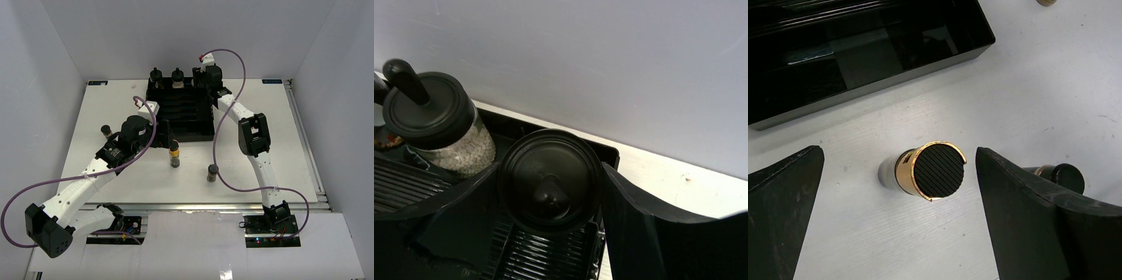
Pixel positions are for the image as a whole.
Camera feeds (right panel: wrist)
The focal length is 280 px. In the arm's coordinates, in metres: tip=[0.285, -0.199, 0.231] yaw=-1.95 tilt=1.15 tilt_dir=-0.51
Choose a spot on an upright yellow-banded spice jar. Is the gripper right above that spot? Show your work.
Upright yellow-banded spice jar: at (930, 170)
Going straight down, the gripper lands at: (859, 175)
Offset right in the picture ≈ 0.034 m
Offset up in the picture ≈ -0.006 m
Picture right, in the arm's axes = (cos(yaw), sin(yaw)) = (cos(-1.95), sin(-1.95)) = (-0.370, -0.929)
Picture up, in the arm's axes = (-sin(yaw), cos(yaw)) = (0.929, -0.370)
Move = offset right · picture right + offset up · picture up = 0.034 · (-0.370, -0.929) + (-0.006) · (0.929, -0.370) = (-0.018, -0.029) m
Goal = tip + move = (0.285, -0.199) + (-0.018, -0.029) = (0.267, -0.228) m
Length of the move = √((-0.018)² + (-0.029)²) = 0.034 m
Lined up (within 0.02 m)? 0.034 ≥ 0.02, so no
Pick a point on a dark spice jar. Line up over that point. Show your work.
Dark spice jar: at (1061, 175)
Going straight down, the gripper lands at: (859, 175)
Offset right in the picture ≈ 0.203 m
Offset up in the picture ≈ -0.004 m
Picture right, in the arm's axes = (cos(yaw), sin(yaw)) = (cos(-1.95), sin(-1.95)) = (-0.370, -0.929)
Picture up, in the arm's axes = (-sin(yaw), cos(yaw)) = (0.929, -0.370)
Move = offset right · picture right + offset up · picture up = 0.203 · (-0.370, -0.929) + (-0.004) · (0.929, -0.370) = (-0.079, -0.187) m
Goal = tip + move = (0.285, -0.199) + (-0.079, -0.187) = (0.206, -0.386) m
Length of the move = √((-0.079)² + (-0.187)²) = 0.203 m
Lined up already (within 0.02 m)? 0.203 ≥ 0.02, so no
